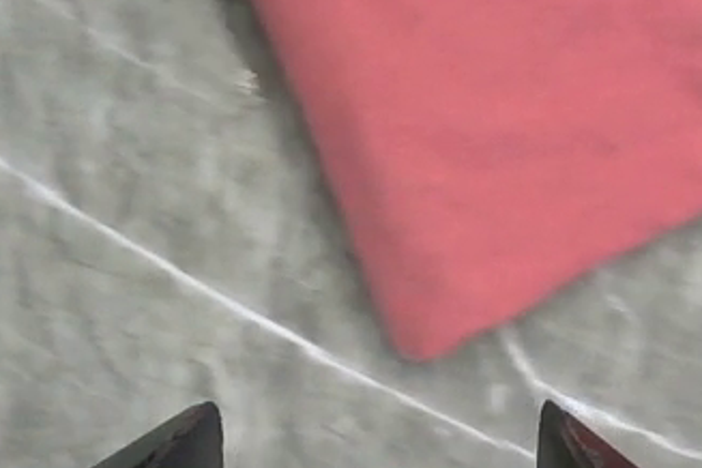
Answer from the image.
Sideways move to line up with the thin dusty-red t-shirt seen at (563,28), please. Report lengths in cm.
4.5 centimetres to the right or so.
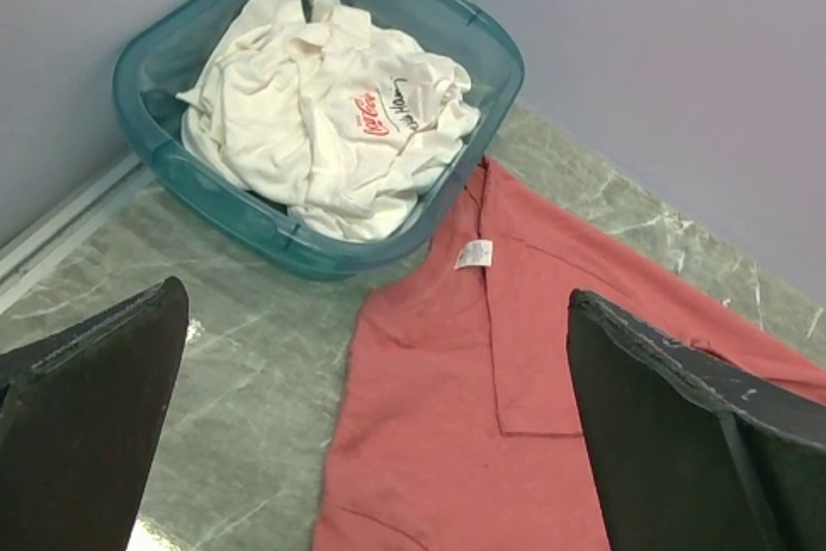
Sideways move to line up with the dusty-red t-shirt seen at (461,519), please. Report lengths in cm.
4.6 centimetres to the right or so.
